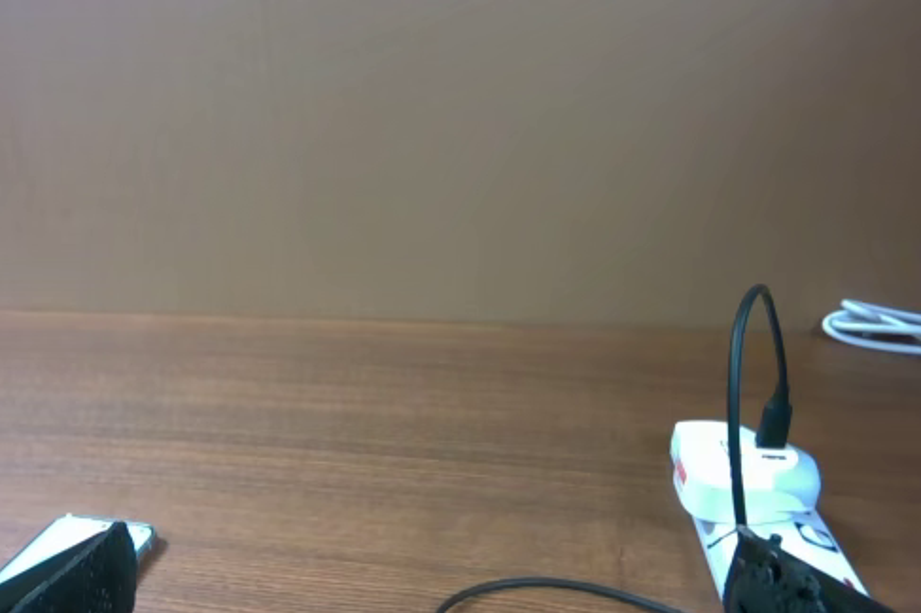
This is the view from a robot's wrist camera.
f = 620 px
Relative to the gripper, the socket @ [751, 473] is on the right.
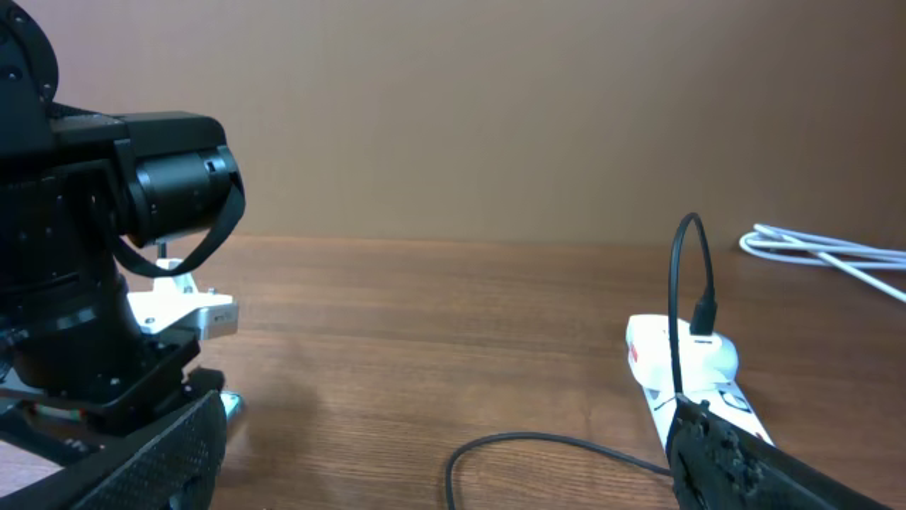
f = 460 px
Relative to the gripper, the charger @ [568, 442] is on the right.
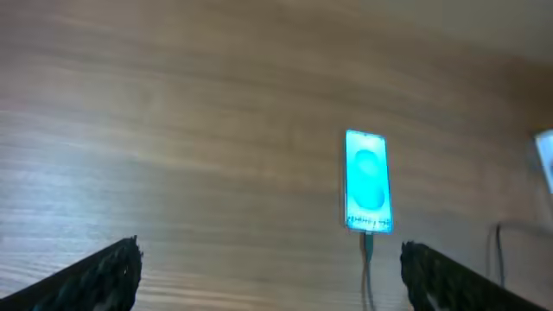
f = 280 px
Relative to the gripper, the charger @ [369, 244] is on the right.
